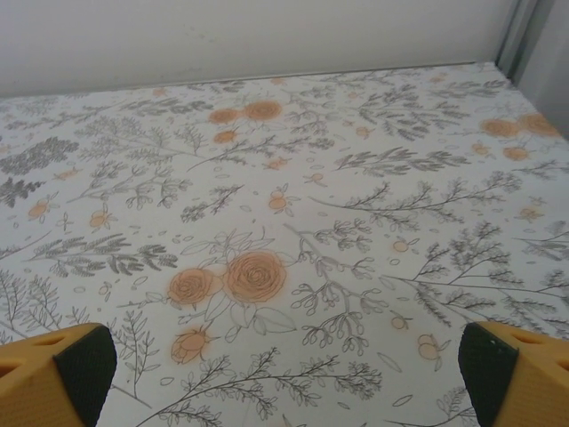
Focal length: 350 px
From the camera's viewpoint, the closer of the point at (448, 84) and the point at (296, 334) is the point at (296, 334).
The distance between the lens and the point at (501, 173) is 10.8in.
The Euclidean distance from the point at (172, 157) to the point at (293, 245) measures 6.0in.
